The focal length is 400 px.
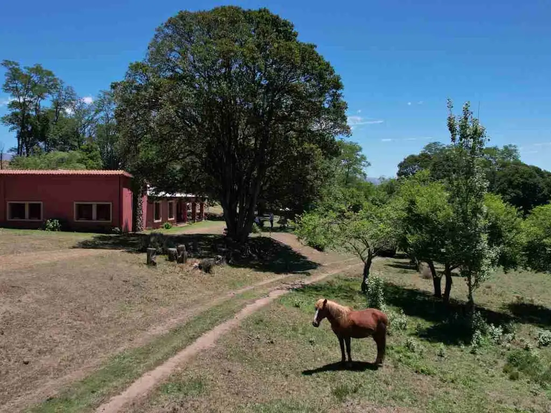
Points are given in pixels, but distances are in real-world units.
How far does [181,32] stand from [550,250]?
24996mm

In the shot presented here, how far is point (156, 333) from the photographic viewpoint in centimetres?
1118

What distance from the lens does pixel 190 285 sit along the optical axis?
56.7ft

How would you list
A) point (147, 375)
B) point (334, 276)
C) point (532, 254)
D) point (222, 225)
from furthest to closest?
point (222, 225), point (334, 276), point (532, 254), point (147, 375)

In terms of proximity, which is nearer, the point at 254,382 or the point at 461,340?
the point at 254,382

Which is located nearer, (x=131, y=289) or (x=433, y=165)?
(x=131, y=289)

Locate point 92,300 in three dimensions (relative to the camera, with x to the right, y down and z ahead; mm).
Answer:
(-5780, 2979, 12633)

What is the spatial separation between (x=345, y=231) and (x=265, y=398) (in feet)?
43.8

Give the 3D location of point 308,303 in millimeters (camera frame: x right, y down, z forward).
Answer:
(1333, 3954, 16391)

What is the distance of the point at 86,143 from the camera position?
63688 millimetres

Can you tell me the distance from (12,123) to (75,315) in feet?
203

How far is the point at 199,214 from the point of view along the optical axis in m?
53.8

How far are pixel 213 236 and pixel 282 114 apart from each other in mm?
13076

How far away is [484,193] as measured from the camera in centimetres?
1559

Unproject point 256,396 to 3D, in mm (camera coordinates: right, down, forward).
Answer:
(-368, 3758, 7934)

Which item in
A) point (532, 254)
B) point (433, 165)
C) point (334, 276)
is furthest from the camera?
point (433, 165)

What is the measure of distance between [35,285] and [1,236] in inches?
570

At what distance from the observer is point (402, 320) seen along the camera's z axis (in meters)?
15.1

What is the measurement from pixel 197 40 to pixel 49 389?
23.4 m

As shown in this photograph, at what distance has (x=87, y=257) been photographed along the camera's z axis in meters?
18.9

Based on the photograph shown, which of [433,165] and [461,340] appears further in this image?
[433,165]

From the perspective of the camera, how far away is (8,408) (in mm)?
6727

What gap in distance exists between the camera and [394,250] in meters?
34.0
